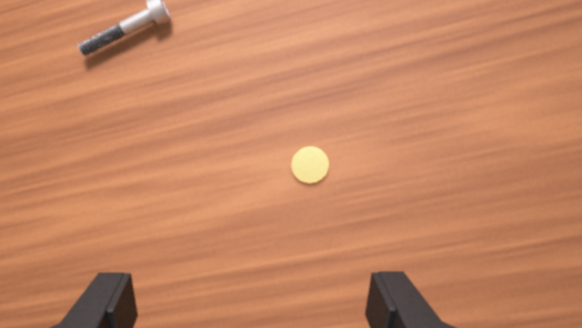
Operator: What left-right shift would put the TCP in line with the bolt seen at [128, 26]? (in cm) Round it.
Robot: 7 centimetres to the left or so.
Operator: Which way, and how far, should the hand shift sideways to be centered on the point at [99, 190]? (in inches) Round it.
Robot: Looks like 4 inches to the left.
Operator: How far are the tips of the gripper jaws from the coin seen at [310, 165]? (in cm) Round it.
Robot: roughly 11 centimetres
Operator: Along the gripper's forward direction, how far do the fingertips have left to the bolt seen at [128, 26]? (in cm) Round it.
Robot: Roughly 16 centimetres.
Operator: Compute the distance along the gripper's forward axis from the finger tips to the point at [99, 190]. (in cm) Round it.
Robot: About 12 centimetres along the axis.
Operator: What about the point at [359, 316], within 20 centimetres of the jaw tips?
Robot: Yep
